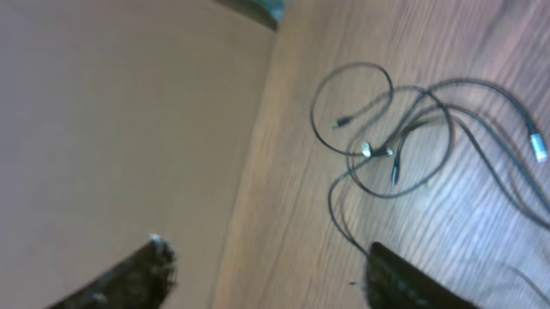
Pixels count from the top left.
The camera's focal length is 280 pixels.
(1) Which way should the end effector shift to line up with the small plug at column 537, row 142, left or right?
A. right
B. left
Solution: A
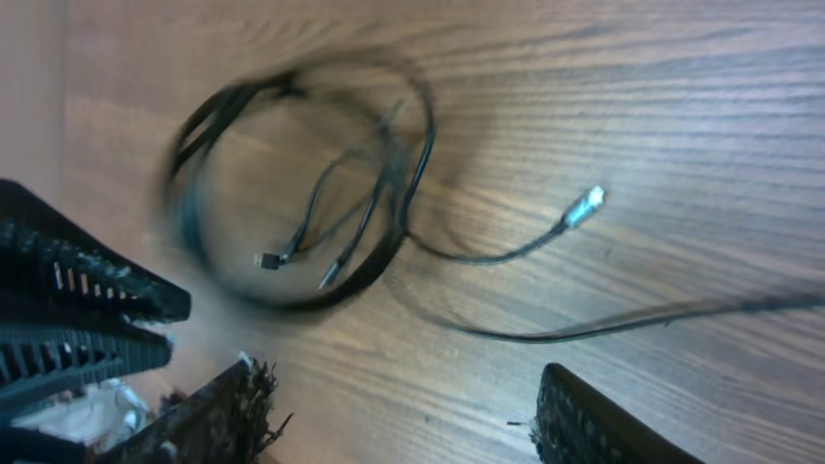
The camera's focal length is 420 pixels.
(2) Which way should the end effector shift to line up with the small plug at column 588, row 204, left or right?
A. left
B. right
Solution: B
